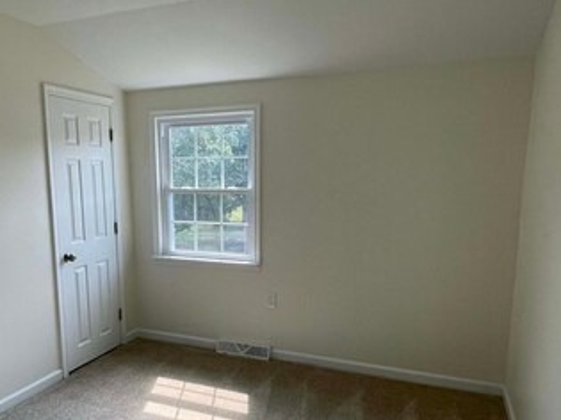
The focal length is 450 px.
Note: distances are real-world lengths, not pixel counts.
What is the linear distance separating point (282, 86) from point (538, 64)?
157cm

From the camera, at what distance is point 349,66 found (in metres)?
3.16

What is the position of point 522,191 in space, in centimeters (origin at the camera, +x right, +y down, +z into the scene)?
(147, -9, 294)

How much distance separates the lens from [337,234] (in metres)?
3.32

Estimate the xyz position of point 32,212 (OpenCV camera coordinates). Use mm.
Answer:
(-1650, 26, 2852)

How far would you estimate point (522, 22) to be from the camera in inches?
103

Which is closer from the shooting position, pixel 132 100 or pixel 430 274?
pixel 430 274

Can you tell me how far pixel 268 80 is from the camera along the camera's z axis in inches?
134

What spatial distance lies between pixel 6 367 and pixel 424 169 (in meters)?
3.00

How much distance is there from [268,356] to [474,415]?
1496 mm

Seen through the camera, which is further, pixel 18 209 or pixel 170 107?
pixel 170 107

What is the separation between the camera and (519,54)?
114 inches

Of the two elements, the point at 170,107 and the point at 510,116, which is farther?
the point at 170,107

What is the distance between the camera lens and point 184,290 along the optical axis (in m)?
3.76

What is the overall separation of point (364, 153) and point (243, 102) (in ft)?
3.25

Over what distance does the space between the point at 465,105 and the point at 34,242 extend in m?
2.93

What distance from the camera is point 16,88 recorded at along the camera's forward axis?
2.74m

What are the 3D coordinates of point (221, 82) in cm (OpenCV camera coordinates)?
(-47, -95, 351)

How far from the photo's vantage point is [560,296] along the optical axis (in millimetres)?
1880

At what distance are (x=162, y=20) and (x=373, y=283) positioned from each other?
87.5 inches

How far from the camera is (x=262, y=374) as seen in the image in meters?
3.25
